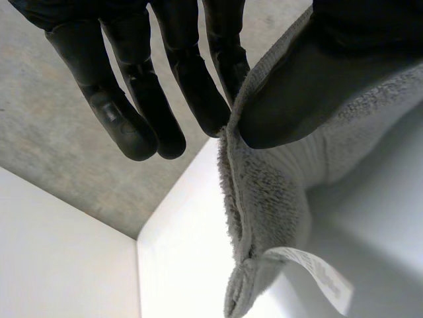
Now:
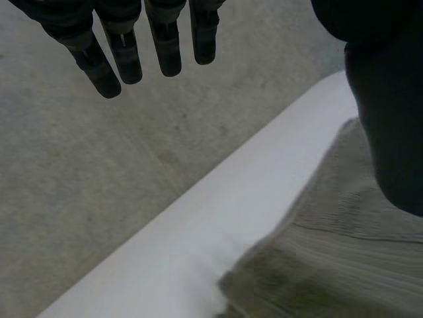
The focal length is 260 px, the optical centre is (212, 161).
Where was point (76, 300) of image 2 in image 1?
[191, 180]
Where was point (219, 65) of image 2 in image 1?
out of view
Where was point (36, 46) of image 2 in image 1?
out of view
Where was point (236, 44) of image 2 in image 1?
out of view
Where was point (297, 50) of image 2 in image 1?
out of view
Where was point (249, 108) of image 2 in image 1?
out of view
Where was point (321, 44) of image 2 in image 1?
out of view
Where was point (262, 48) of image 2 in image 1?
out of view
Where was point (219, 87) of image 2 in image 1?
out of view
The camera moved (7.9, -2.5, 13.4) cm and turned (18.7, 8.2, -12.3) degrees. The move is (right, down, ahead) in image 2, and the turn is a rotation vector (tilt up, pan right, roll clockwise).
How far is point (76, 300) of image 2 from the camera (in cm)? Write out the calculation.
Match in image 1: (191, 180)
Lens distortion: small
Corrected for the turn = (191, 180) rotated by (-18.7, -8.2, 12.3) degrees = (136, 262)
Disparity in x = 136 − 76 = 60 px
Pixels from centre = 136 − 212 = -76 px
Depth = (focal length × move right − pixels from centre × move ahead) ÷ disparity = (260 × 7.9 − (-76) × 13.4) ÷ 60 = (2054 − (-1018.4)) ÷ 60 = 3072.4 ÷ 60 = 51.2 cm
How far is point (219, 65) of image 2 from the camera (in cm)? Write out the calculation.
Match in image 1: out of view, so can't triangulate
Depth ≈ 75.4 cm
